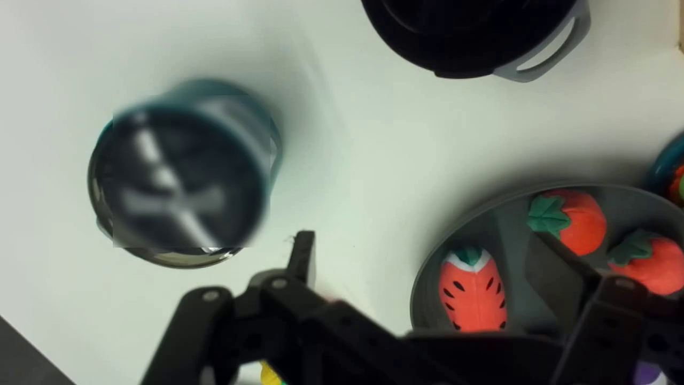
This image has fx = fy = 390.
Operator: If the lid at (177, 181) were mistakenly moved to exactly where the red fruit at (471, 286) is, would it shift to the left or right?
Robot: Right.
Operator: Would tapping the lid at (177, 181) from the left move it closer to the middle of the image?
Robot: Yes.
